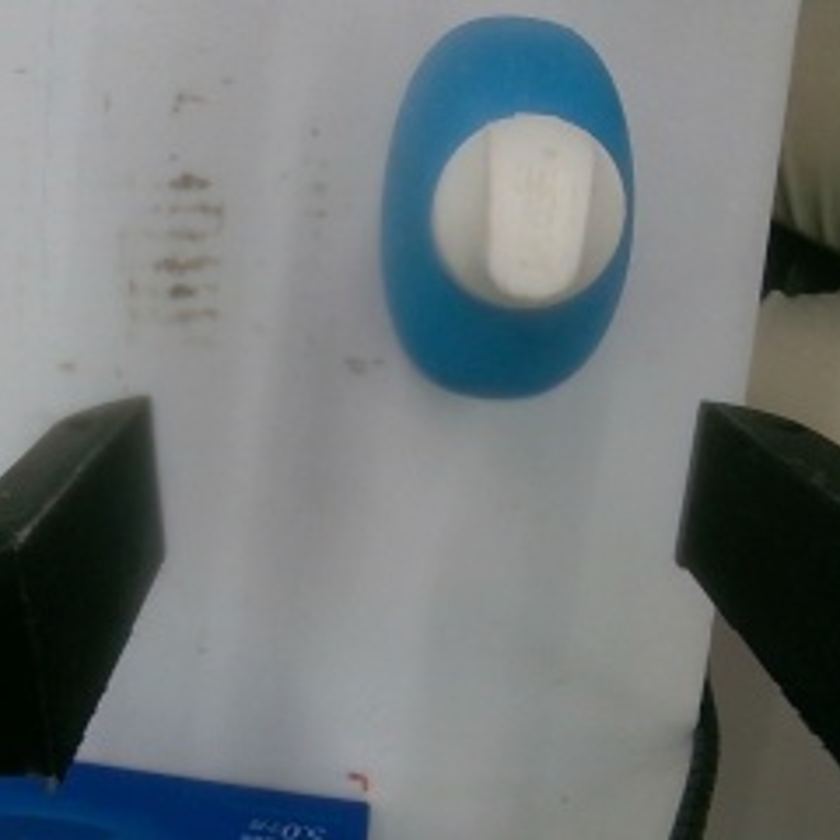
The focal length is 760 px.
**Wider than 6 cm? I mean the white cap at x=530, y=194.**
No

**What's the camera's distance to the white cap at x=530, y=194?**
0.12 m or so.

